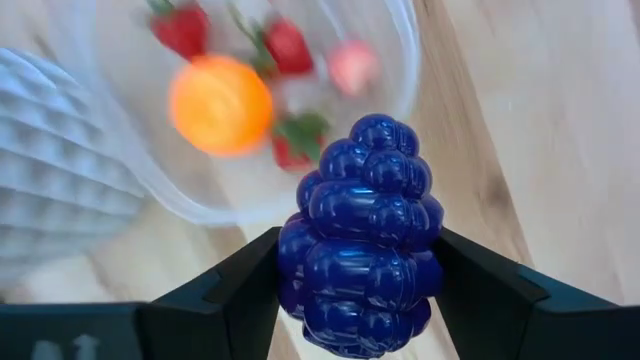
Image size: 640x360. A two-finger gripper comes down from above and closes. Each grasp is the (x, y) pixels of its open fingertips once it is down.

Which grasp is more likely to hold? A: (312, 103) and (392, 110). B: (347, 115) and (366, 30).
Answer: B

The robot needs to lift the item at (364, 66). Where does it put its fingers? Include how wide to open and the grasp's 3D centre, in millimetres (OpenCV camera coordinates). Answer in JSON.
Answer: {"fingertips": [[317, 88], [393, 58]], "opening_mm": 48, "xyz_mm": [19, -66, 194]}

